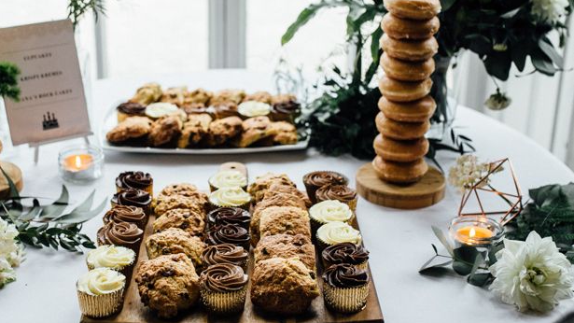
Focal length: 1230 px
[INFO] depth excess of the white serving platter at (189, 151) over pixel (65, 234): 0.3 meters
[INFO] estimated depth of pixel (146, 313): 1.6 meters
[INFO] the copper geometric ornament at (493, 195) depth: 1.9 meters
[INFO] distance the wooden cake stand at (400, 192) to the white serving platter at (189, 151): 0.4 meters
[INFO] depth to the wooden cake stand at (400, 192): 1.9 meters
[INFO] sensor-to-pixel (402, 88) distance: 1.9 meters
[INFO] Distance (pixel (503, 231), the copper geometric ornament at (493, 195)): 0.2 meters
